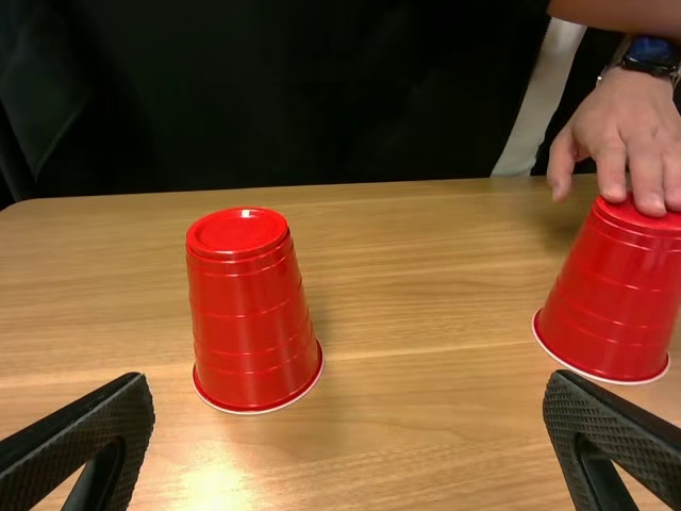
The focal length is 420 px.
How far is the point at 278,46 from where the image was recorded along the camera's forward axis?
56.4 centimetres

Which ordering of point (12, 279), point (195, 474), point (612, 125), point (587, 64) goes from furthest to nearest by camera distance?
point (587, 64), point (12, 279), point (612, 125), point (195, 474)

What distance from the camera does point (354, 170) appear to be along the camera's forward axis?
655 millimetres

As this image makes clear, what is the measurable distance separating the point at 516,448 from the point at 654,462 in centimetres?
21.7

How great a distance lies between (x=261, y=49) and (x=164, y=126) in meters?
0.180

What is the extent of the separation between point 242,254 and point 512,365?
8.32 inches

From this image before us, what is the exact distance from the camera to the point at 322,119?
2.016 feet

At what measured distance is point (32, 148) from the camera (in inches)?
23.44

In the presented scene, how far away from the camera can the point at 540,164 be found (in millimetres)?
675

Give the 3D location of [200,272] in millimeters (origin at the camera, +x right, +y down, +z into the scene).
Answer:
(-82, 11, 238)

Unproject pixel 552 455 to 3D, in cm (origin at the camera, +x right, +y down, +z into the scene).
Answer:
(12.3, 11.9, 24.3)

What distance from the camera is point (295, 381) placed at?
28.0 centimetres

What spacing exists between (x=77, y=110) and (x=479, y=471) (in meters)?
0.656

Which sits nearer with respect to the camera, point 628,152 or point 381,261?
point 628,152

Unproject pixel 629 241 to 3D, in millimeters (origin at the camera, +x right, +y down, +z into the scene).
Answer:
(186, -8, 269)

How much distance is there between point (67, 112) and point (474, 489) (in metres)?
0.666

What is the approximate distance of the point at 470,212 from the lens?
1.746ft

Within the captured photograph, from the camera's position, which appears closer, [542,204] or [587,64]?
[542,204]

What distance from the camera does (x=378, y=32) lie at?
1.843 ft

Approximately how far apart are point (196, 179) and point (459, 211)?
39.8 centimetres

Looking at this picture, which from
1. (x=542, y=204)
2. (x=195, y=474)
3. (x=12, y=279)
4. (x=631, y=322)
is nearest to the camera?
(x=195, y=474)

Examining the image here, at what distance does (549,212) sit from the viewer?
0.529 meters

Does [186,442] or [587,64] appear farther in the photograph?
[587,64]
